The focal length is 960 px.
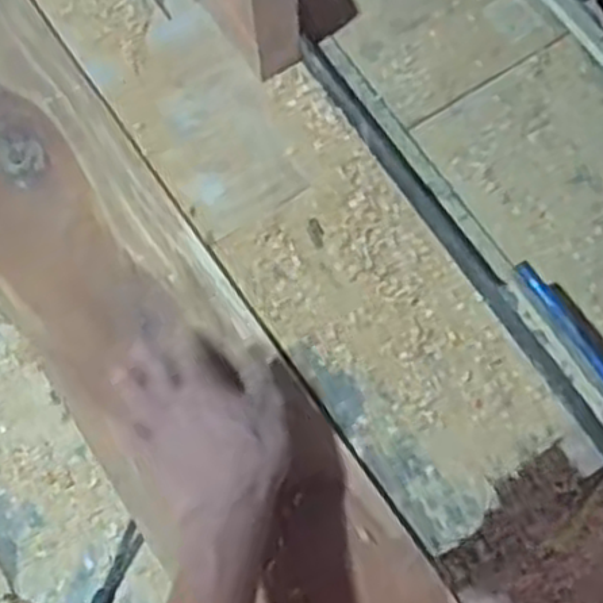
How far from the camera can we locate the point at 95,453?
2.501 feet

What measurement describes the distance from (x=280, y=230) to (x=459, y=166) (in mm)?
167

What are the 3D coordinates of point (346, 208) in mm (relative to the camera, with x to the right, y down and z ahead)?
(39, -80, 827)

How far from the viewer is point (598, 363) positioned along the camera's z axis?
71.7 centimetres

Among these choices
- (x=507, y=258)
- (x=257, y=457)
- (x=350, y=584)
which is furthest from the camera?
(x=507, y=258)

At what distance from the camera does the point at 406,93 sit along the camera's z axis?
33.68 inches

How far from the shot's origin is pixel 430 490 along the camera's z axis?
75.6 cm

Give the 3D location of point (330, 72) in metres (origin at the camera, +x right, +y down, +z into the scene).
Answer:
(0.026, -0.204, 0.852)

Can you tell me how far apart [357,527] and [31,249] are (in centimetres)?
35.4

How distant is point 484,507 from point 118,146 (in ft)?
1.412

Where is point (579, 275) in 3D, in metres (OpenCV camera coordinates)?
(0.234, -0.022, 0.801)

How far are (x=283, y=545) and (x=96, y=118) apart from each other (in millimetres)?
398

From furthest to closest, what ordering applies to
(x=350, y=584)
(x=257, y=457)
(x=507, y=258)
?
(x=507, y=258) → (x=350, y=584) → (x=257, y=457)

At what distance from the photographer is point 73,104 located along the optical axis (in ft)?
2.771

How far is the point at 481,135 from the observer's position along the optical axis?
84.8 cm

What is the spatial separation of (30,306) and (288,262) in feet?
0.706

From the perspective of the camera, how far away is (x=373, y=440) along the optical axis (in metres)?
0.767

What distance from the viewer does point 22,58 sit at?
86.0 centimetres

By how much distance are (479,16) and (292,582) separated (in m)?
0.527

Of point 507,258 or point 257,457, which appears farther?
point 507,258

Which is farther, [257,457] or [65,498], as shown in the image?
[65,498]

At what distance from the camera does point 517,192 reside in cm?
83.2

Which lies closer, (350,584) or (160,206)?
(350,584)
